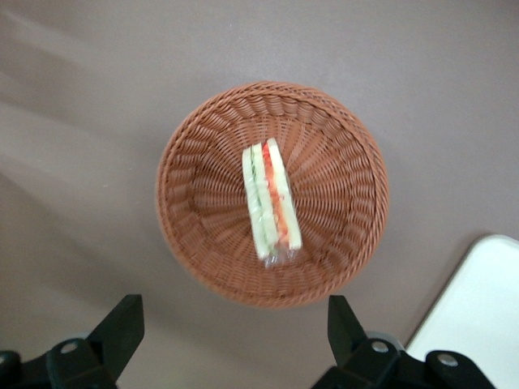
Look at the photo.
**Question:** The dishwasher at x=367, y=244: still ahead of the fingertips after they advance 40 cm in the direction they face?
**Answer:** no dishwasher in this image

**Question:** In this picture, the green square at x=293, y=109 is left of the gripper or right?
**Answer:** can't see any green square

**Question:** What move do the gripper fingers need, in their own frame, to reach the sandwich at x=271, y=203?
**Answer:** 2.4 cm right, then 1.4 cm up, then 20.4 cm forward

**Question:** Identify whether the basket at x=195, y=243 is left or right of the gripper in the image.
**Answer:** left

